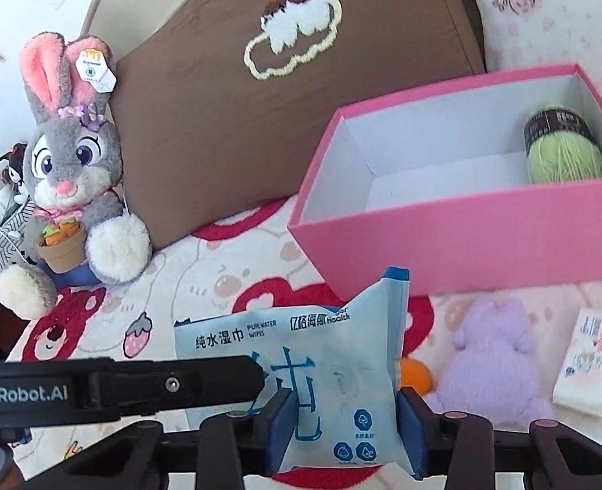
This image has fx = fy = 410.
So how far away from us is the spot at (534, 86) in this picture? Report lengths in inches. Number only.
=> 14.5
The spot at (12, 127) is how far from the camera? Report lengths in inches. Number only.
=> 49.5
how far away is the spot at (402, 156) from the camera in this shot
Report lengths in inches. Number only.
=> 19.7
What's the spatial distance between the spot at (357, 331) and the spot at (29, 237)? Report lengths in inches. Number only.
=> 28.9
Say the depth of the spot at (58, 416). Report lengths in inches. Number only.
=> 3.7
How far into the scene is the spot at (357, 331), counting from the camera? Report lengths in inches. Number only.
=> 5.2
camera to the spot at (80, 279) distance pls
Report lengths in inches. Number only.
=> 28.3
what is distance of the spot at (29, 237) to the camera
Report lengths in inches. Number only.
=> 25.4
